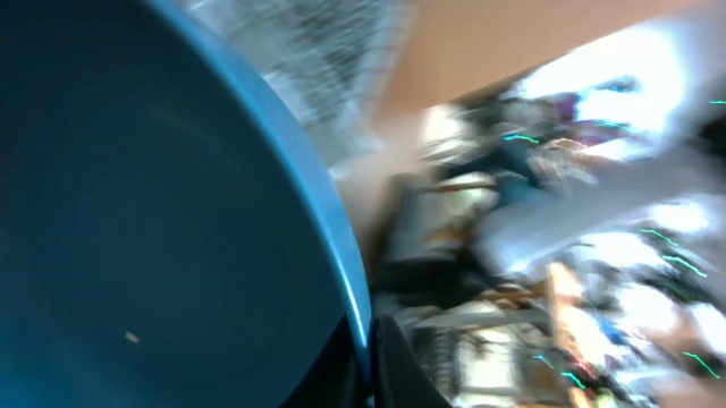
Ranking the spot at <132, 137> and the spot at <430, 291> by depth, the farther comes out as the spot at <430, 291>.
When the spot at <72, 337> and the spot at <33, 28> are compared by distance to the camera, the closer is the spot at <33, 28>.
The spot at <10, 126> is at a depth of 4.6 in.
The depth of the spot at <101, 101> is 4.4 in.
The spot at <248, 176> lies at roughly 4.4 in from the camera.
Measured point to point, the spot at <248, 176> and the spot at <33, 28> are 2.8 in apart.
